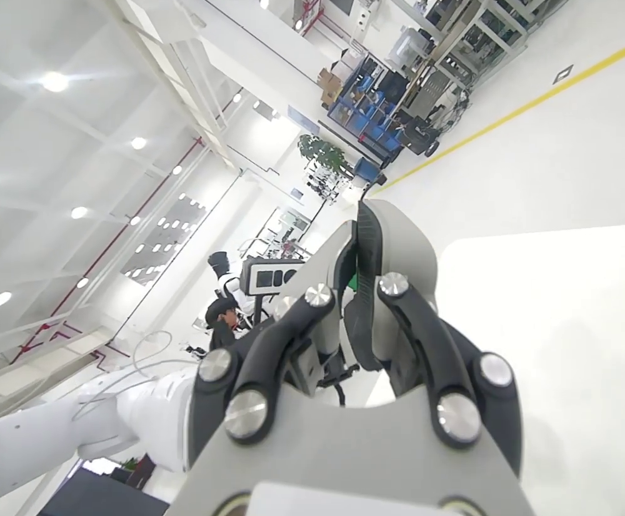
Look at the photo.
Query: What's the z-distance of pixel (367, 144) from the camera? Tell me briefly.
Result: The z-distance from the camera to pixel (367, 144) is 17.6 ft.
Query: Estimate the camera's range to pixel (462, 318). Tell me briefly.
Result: Pixel (462, 318) has a depth from the camera of 1.5 ft.
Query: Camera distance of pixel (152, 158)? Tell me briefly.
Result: By my estimate, pixel (152, 158) is 19.6 ft from the camera.
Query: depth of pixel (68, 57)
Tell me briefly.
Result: Pixel (68, 57) has a depth from the camera of 12.7 ft.
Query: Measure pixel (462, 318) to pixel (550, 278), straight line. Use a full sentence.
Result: In the real scene, pixel (462, 318) and pixel (550, 278) are separated by 0.5 ft, point to point.
